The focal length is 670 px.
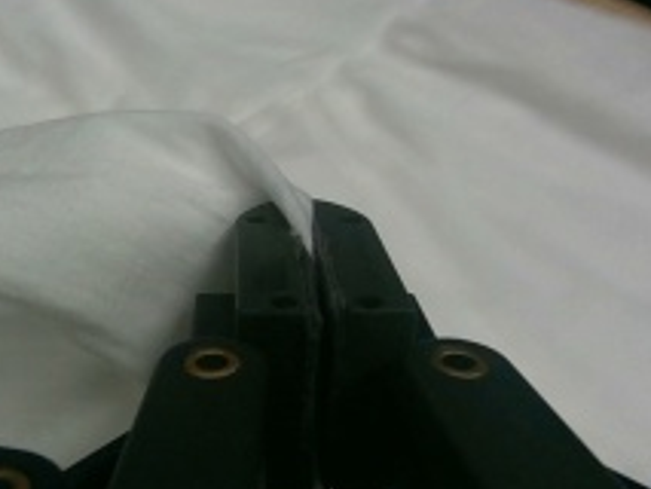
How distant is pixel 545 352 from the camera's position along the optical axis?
24.7 centimetres

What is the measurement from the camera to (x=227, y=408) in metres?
0.07

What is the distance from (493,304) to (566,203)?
73 mm

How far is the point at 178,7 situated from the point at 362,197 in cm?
17.7

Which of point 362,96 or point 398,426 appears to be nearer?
point 398,426

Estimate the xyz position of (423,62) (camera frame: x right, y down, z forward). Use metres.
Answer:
(0.052, -0.099, 0.371)

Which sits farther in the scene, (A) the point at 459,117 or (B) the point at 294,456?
(A) the point at 459,117

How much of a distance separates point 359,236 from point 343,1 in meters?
0.34

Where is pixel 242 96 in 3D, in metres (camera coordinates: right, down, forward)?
(-0.042, -0.075, 0.331)

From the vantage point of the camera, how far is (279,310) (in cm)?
8.3

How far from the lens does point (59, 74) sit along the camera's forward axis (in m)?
0.32

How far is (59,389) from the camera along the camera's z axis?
205 millimetres

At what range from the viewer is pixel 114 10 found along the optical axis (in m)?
0.36

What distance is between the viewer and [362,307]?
8.5 cm

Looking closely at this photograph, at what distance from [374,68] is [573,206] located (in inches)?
4.94

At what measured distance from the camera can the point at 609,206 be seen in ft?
1.00

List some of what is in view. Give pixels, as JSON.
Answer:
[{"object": "white cloth", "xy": [47, 175]}]

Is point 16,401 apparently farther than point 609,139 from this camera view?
No
